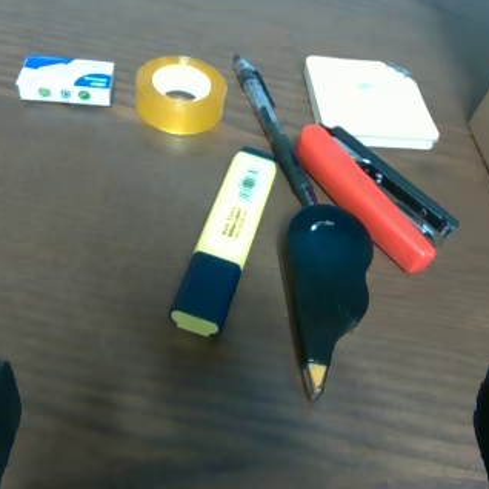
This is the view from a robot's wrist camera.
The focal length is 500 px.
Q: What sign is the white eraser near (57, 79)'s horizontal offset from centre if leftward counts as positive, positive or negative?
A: positive
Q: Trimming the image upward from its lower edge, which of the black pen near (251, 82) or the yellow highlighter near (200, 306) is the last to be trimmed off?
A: the black pen
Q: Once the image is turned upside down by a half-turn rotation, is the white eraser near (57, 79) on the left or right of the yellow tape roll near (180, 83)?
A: right
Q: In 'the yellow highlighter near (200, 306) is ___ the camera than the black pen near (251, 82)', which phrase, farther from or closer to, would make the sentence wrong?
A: farther from
